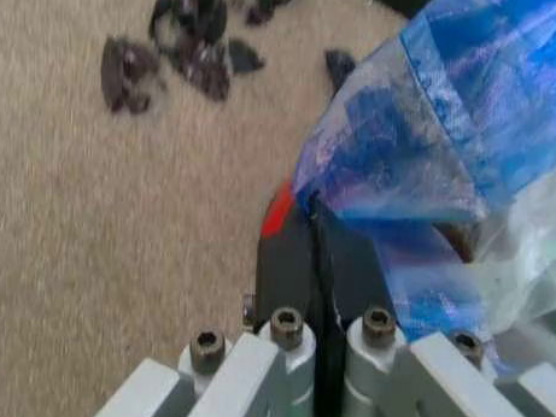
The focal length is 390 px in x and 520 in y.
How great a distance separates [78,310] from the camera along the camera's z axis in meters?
0.307

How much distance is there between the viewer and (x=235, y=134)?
0.416 metres

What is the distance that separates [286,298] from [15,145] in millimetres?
307

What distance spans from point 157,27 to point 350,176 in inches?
13.02

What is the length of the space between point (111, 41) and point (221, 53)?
0.111 m

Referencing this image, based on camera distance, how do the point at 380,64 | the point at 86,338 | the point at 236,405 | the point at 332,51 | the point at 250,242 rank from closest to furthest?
the point at 236,405 < the point at 380,64 < the point at 86,338 < the point at 250,242 < the point at 332,51

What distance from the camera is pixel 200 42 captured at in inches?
16.41

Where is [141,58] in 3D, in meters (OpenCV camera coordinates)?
(-0.131, -0.109, 0.382)

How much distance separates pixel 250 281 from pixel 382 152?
0.276m

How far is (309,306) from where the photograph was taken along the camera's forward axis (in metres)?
0.095

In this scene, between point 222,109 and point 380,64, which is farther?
point 222,109

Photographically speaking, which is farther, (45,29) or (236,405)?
(45,29)

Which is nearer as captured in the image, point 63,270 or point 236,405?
point 236,405

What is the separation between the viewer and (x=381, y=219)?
0.132 m

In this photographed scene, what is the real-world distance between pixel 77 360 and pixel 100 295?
0.041 m

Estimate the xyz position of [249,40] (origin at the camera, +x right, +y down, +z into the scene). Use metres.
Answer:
(-0.032, -0.143, 0.449)

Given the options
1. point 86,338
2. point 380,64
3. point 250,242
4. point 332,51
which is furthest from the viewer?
point 332,51

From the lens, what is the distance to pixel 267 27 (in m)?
0.467

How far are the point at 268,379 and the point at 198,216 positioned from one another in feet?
1.026

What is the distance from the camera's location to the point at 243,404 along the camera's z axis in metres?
0.065

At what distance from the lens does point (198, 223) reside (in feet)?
1.228

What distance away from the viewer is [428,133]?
4.63 inches

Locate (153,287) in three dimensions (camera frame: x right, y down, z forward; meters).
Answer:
(-0.108, 0.052, 0.340)
